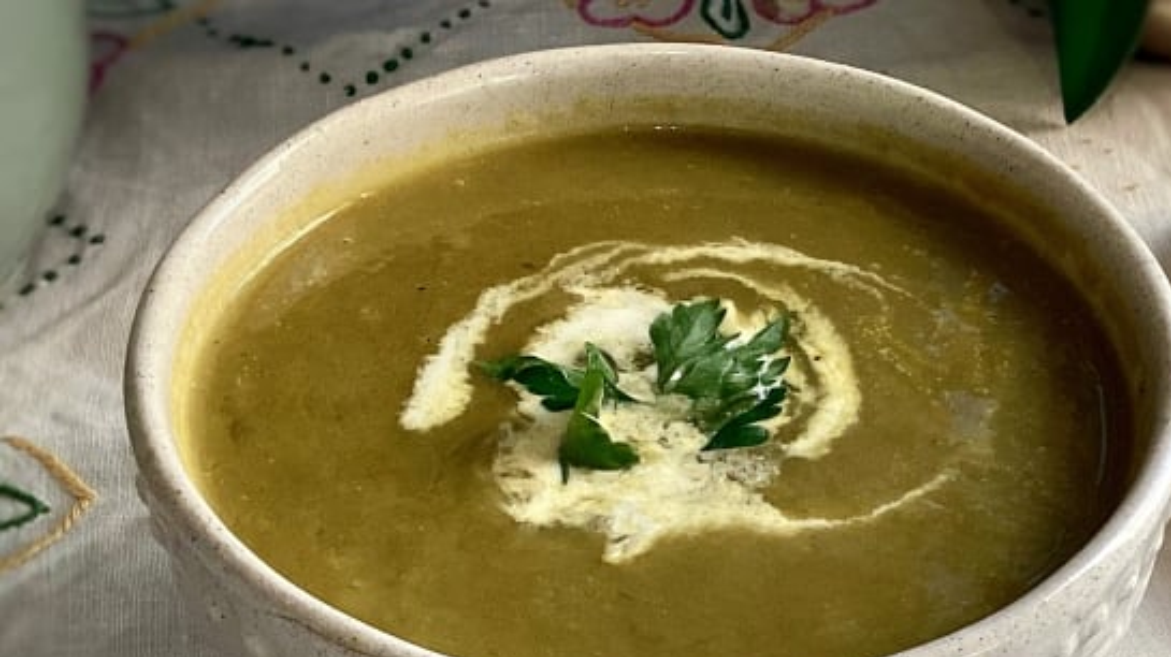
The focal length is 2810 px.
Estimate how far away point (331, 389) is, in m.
0.423
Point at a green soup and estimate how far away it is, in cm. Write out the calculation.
Location: (680, 542)
Endpoints: (190, 406), (1124, 419)
Size in pixels = sqrt((1124 - 190)^2 + (419 - 406)^2) = 934 px
True size: about 14.0 cm
Depth = focal length * true size / size in pixels = 2810 * 14.0 / 934 = 42.1 cm
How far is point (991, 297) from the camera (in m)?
0.448
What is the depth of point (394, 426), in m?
0.416
